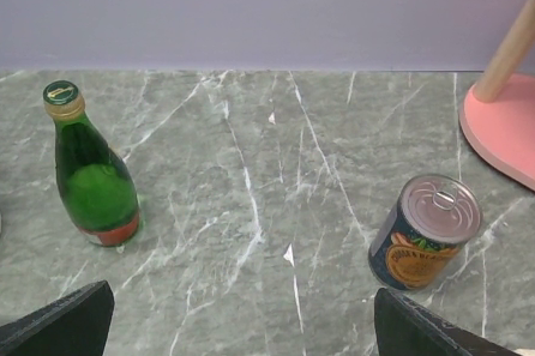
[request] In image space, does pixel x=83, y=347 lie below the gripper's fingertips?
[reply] Yes
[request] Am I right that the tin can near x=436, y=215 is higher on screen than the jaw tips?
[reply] Yes
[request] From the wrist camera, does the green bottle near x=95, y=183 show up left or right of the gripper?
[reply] Left
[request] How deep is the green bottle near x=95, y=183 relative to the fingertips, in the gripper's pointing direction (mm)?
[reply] 214mm
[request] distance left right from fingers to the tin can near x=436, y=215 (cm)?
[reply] Right by 15.8cm
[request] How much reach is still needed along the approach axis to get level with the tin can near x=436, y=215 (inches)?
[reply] 7.9in
